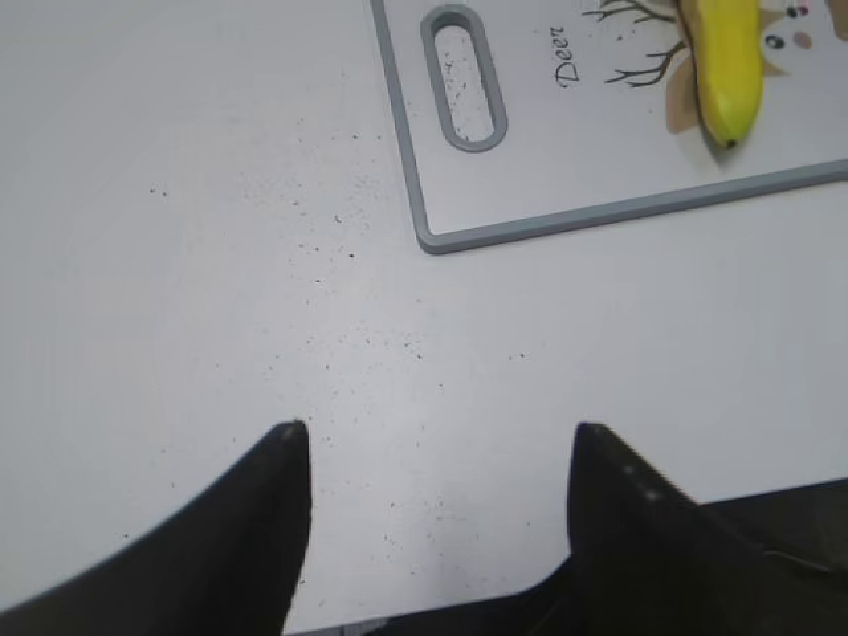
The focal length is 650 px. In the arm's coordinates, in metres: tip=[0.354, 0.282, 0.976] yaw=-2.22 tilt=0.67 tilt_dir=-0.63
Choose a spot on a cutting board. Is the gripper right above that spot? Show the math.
Cutting board: at (592, 139)
Going straight down, the gripper lands at: (436, 497)
Offset right in the picture ≈ 0.094 m
Offset up in the picture ≈ 0.209 m
Picture right, in the arm's axes = (cos(yaw), sin(yaw)) = (cos(-2.22), sin(-2.22)) = (-0.605, -0.797)
Picture up, in the arm's axes = (-sin(yaw), cos(yaw)) = (0.797, -0.605)
Move = offset right × picture right + offset up × picture up = 0.094 × (-0.605, -0.797) + 0.209 × (0.797, -0.605) = (0.110, -0.201) m
Goal = tip + move = (0.354, 0.282) + (0.110, -0.201) = (0.464, 0.081) m
Distance to move = √(0.110² + (-0.201)²) = 0.229 m
Lined up (within 0.02 m)? 0.229 ≥ 0.02, so no
